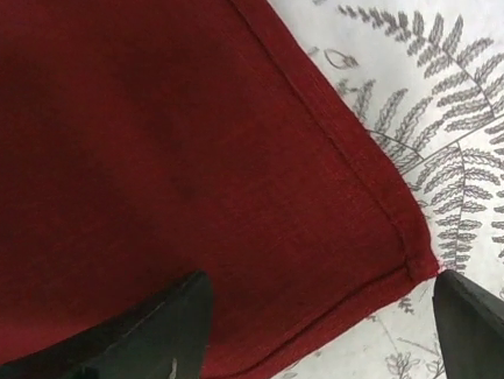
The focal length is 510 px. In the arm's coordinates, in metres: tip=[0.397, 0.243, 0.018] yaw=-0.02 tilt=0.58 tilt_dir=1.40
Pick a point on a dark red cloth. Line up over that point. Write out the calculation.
Dark red cloth: pixel (96, 138)
Going straight down, the gripper lands at: (319, 269)
Error right in the image ≈ -0.062 m
Error up in the image ≈ 0.042 m
Image right, in the arm's axes = (cos(yaw), sin(yaw)) = (cos(-0.02), sin(-0.02)) = (1.000, -0.020)
Image up, in the arm's axes = (-sin(yaw), cos(yaw)) = (0.020, 1.000)
Move = error right × image right + error up × image up = -0.062 × (1.000, -0.020) + 0.042 × (0.020, 1.000) = (-0.061, 0.043) m
New position = tip + move = (0.397, 0.243) + (-0.061, 0.043) = (0.336, 0.286) m
Distance to move = √((-0.061)² + 0.043²) = 0.075 m
Lined up already (within 0.02 m)? 0.075 ≥ 0.02, so no
